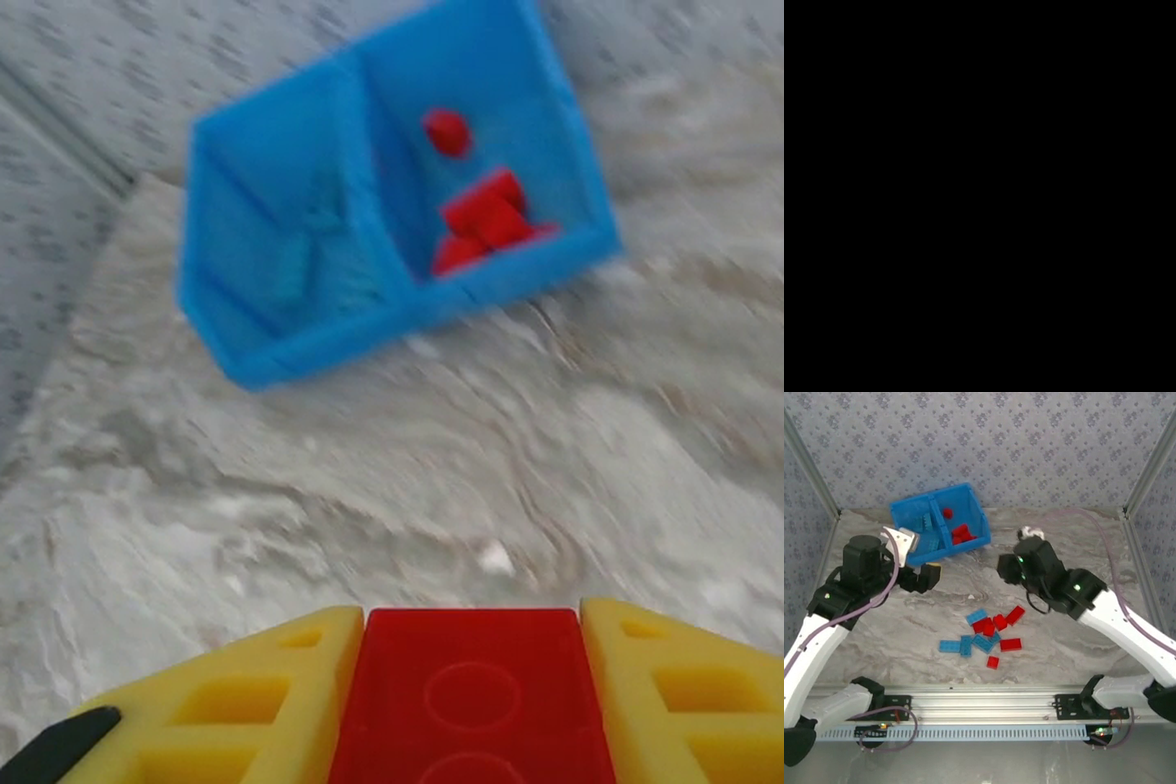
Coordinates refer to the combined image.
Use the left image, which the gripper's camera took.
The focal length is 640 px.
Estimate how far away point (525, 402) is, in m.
0.444
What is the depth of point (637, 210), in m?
0.482
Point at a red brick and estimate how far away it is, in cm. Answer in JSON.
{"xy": [470, 725], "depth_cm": 7.1}
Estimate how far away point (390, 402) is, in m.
0.485
